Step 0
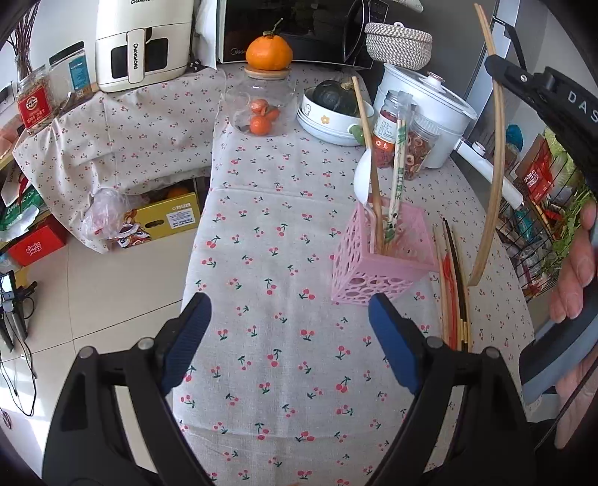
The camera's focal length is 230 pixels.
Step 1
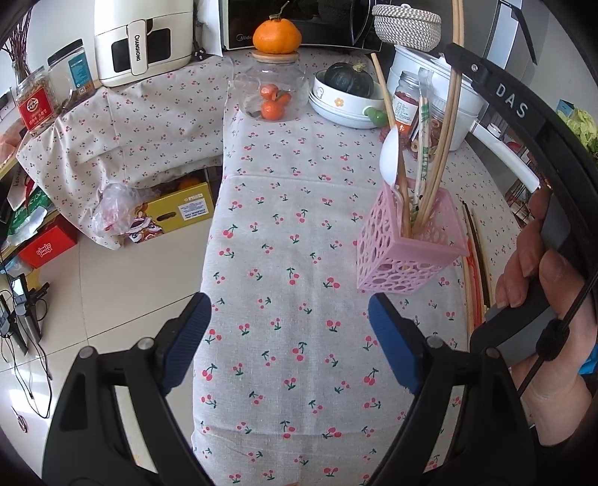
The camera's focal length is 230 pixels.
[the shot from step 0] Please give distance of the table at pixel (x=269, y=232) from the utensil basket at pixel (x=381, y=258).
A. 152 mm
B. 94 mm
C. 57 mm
A. 152 mm
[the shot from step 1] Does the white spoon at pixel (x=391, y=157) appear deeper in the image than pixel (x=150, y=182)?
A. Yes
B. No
B. No
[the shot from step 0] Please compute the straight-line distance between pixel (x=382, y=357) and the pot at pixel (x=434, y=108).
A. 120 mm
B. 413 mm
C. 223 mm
B. 413 mm
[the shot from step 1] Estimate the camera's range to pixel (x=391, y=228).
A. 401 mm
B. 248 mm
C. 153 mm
C. 153 mm
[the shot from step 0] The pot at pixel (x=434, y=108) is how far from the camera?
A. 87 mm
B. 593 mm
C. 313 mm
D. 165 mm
C. 313 mm
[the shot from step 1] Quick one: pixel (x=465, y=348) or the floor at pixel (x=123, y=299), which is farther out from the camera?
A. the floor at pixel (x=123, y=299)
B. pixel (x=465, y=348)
A. the floor at pixel (x=123, y=299)
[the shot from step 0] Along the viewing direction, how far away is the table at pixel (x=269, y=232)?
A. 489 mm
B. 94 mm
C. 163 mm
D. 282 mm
D. 282 mm
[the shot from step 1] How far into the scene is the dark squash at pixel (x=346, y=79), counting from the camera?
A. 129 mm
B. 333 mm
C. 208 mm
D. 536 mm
B. 333 mm
